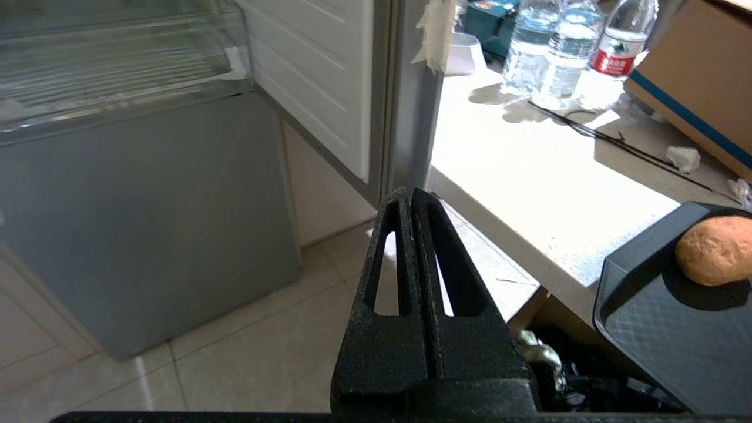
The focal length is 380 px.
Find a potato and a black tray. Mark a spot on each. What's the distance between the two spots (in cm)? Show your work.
Potato: pixel (713, 249), depth ≈ 38.2 cm
Black tray: pixel (658, 346), depth ≈ 35.6 cm
Offset in the image plane ≈ 11.6 cm
Depth offset = 38.2 - 35.6 = 2.6 cm
Straight-line distance = √(offset in the image plane² + depth offset²) = √(11.6² + 2.6²) = 11.9 cm
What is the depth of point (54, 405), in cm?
103.0
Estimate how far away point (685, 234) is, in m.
0.413
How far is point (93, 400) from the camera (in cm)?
103.8
